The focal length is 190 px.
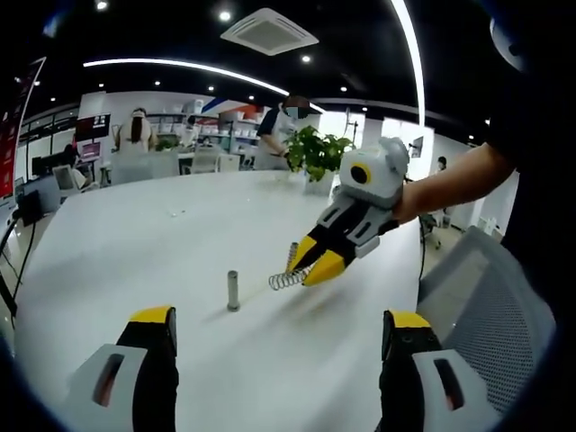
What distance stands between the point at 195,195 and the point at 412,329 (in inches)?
28.30

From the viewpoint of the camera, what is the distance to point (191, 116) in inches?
162.31

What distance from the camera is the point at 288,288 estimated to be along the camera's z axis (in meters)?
0.273

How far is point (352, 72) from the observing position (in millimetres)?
3060

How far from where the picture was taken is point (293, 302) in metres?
0.246

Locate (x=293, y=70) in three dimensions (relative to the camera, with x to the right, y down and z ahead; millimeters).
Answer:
(224, -3705, 3526)

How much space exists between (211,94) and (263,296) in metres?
5.814

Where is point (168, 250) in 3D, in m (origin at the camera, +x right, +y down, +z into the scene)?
(-0.218, 0.052, 0.309)

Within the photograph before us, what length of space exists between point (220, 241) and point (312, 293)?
0.214m

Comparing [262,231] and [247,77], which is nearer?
[262,231]

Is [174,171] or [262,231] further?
[174,171]

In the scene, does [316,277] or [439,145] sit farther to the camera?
[439,145]

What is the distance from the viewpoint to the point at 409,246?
0.468 meters

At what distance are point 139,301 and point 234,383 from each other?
0.166 metres

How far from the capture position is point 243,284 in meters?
0.266

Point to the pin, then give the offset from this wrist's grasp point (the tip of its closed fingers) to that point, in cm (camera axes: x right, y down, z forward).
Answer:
[231,291], offset (-6.5, 2.1, 9.2)

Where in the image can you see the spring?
(285, 278)

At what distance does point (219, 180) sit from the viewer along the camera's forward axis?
971mm

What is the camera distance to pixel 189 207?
0.533m
